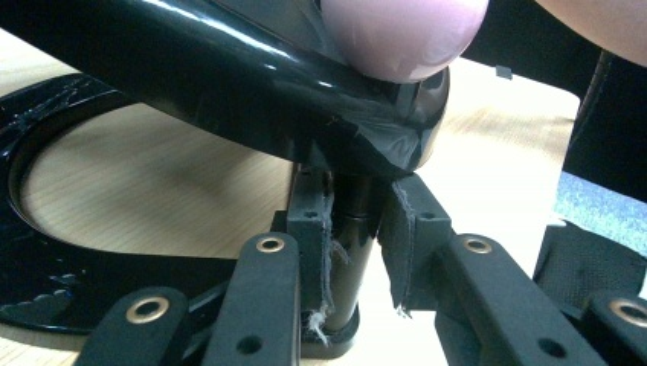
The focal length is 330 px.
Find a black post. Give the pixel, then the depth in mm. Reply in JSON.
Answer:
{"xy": [353, 252], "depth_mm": 101}

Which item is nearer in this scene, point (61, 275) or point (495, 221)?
point (61, 275)

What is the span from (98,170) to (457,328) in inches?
8.88

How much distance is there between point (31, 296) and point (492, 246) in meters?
0.172

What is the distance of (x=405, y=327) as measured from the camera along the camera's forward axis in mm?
151

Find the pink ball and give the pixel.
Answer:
[403,31]

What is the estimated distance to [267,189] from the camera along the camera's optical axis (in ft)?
0.701

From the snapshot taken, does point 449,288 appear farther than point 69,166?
No

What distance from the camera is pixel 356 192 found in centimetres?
9.2

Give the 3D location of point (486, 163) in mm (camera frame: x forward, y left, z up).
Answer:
(271, -133, 16)

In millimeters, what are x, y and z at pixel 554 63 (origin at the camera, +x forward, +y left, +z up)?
(1020, -717, 374)

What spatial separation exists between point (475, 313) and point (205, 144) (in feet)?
0.741

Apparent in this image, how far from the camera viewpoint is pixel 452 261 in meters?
0.071

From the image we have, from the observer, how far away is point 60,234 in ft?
0.555

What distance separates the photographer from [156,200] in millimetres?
195

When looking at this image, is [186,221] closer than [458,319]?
No

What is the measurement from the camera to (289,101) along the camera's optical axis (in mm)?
70

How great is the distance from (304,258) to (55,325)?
117 millimetres

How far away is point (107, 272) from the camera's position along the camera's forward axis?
0.144 m
